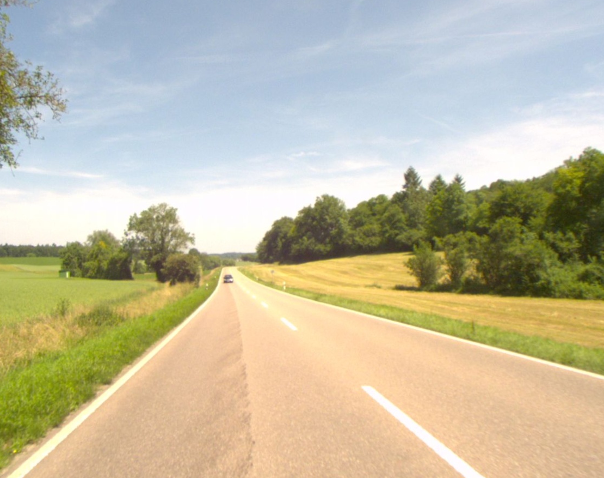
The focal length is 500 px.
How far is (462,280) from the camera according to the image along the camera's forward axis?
6161cm

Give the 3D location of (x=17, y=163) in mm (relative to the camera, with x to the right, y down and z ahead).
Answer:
(-5284, -1386, 8631)

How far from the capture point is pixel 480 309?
35483mm

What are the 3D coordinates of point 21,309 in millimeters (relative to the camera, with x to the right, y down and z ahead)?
(-16396, 4047, 26448)

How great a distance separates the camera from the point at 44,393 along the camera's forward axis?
654 cm

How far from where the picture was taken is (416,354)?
1055cm

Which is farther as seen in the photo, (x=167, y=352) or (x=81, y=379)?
(x=167, y=352)

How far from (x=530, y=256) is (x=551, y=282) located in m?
3.16

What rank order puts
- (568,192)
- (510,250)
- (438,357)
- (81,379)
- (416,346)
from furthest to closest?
(568,192) → (510,250) → (416,346) → (438,357) → (81,379)

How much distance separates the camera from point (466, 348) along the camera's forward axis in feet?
37.4

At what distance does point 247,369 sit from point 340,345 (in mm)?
3687

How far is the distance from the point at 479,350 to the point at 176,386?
6863mm

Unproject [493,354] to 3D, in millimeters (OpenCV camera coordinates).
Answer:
(3867, 2445, 10803)

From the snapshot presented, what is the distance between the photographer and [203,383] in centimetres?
756

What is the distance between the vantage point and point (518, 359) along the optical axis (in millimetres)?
10177

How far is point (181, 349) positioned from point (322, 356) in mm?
3477

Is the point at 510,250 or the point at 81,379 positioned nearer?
the point at 81,379

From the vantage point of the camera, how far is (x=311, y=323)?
57.3 ft

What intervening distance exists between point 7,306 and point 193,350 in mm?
21498

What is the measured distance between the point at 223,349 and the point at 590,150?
2415 inches

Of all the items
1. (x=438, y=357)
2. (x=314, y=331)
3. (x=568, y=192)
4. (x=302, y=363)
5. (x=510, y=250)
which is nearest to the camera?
(x=302, y=363)

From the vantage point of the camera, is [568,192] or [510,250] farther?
[568,192]

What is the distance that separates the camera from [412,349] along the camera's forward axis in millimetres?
11220
